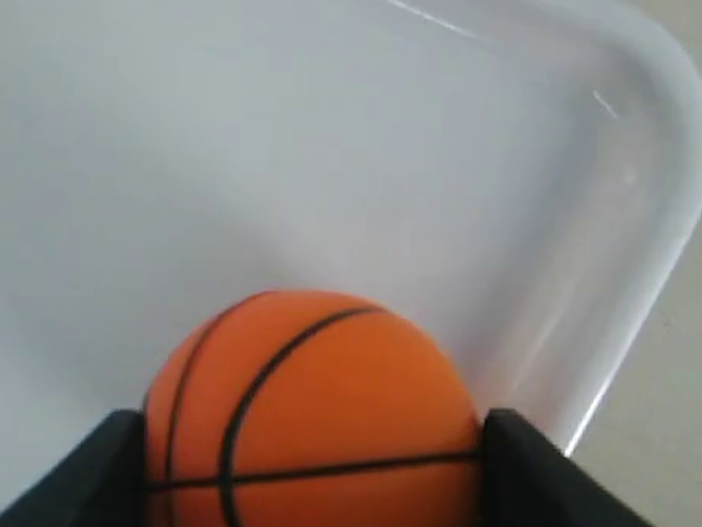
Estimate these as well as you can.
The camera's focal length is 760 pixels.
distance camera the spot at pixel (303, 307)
Roughly 12.0 centimeters from the viewpoint.
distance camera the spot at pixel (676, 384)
Roughly 14.5 centimeters from the viewpoint.
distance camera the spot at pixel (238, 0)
Roughly 16.4 centimeters from the viewpoint.
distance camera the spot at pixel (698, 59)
Roughly 14.8 centimeters from the viewpoint.
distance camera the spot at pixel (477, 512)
Roughly 11.7 centimeters from the viewpoint.
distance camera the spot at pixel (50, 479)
Roughly 9.5 centimeters from the viewpoint.
